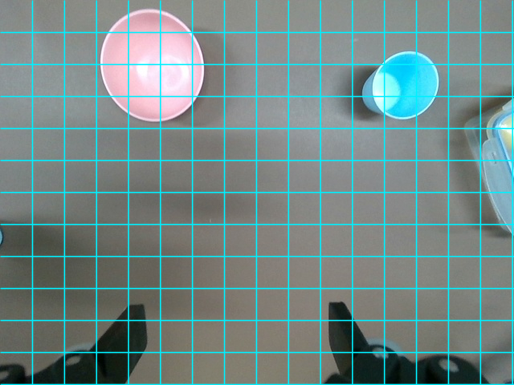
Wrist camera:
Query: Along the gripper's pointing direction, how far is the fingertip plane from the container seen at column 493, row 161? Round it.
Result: 0.23 metres
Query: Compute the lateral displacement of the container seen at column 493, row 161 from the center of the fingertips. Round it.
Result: 0.31 metres to the right
